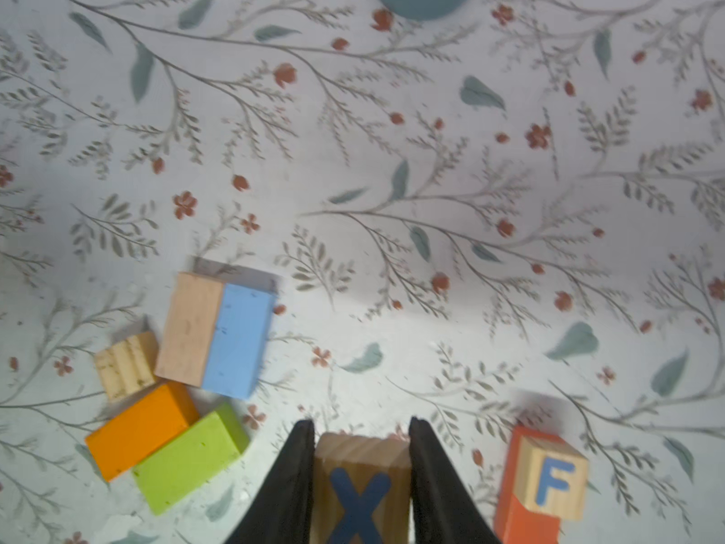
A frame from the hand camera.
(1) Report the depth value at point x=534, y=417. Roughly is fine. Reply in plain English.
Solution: Relative to the camera, point x=534, y=417 sits at a depth of 19 cm.
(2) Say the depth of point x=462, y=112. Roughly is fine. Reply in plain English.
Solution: Point x=462, y=112 sits 20 cm from the camera.
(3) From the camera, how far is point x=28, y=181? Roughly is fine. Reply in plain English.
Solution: The image puts point x=28, y=181 at a depth of 20 cm.
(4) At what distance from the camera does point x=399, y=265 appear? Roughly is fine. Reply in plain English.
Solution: Point x=399, y=265 lies at roughly 20 cm from the camera.
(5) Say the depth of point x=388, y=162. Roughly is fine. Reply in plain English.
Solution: Seen from the camera, point x=388, y=162 lies at a depth of 20 cm.
